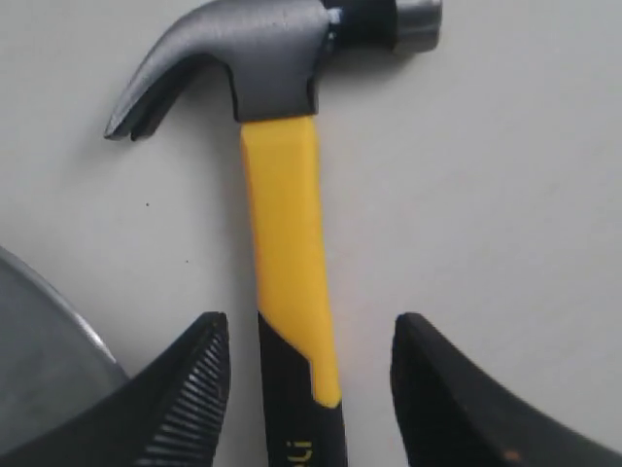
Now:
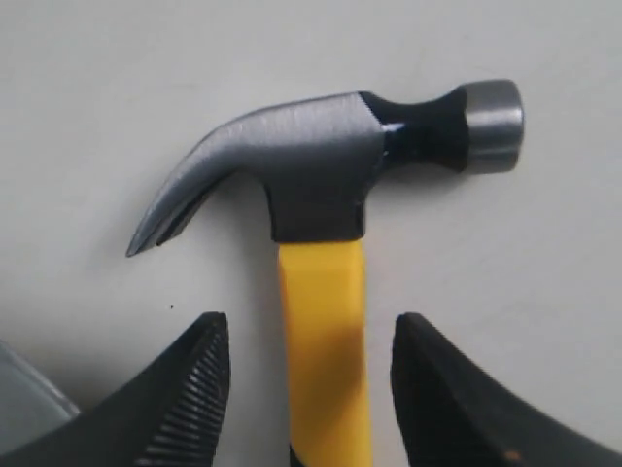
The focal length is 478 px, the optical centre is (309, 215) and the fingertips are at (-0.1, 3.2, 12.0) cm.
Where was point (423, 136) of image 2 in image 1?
[360, 22]
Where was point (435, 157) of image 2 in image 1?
[371, 39]
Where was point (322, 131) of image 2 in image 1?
[274, 16]
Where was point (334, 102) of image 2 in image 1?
out of view
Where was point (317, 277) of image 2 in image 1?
[276, 150]
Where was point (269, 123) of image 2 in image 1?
[228, 11]
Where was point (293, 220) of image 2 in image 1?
[253, 98]
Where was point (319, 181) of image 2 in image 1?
[274, 60]
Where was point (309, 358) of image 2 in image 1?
[273, 226]
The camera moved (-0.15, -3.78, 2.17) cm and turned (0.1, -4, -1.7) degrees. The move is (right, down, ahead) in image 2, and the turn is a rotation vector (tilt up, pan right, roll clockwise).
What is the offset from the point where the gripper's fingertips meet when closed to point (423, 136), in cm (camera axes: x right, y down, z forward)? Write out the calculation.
In image 1: (360, 22)
Lens distortion: small
With the camera's turn undone = (360, 22) rotated by (-0.1, 4, 1.7) degrees = (400, 23)
Shift in y = 23 − 136 = -113 px
Pixels from centre = 23 − 215 = -192 px
Depth = (focal length × move down − pixels from centre × move ahead) ÷ shift = (478 × (-3.78) − (-192) × 2.17) ÷ (-113) = (-1806.84 − (-416.64)) ÷ (-113) = -1390.2 ÷ (-113) = 12.3 cm
Right of the camera = (x − centre x) × depth ÷ focal length = (423 − 309) × 12.3 ÷ 478 = 2.9 cm
Down from the camera = (y − centre y) × depth ÷ focal length = (136 − 215) × 12.3 ÷ 478 = -2.0 cm
From the fingertips = (right, down, depth) − fingertips = (2.9, -2.0, 12.3) − (-0.1, 3.2, 12.0) = (3.0, -5.2, 0.3) cm
Between the fingers? no
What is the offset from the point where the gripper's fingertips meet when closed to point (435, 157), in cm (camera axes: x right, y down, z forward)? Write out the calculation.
In image 1: (371, 39)
Lens distortion: small
With the camera's turn undone = (371, 39) rotated by (-0.1, 4, 1.7) degrees = (411, 40)
Shift in y = 40 − 157 = -117 px
Pixels from centre = 40 − 215 = -175 px
Depth = (focal length × move down − pixels from centre × move ahead) ÷ shift = (478 × (-3.78) − (-175) × 2.17) ÷ (-117) = (-1806.84 − (-379.75)) ÷ (-117) = -1427.09 ÷ (-117) = 12.2 cm
Right of the camera = (x − centre x) × depth ÷ focal length = (435 − 309) × 12.2 ÷ 478 = 3.2 cm
Down from the camera = (y − centre y) × depth ÷ focal length = (157 − 215) × 12.2 ÷ 478 = -1.5 cm
From the fingertips = (right, down, depth) − fingertips = (3.2, -1.5, 12.2) − (-0.1, 3.2, 12.0) = (3.3, -4.7, 0.2) cm
Between the fingers? no
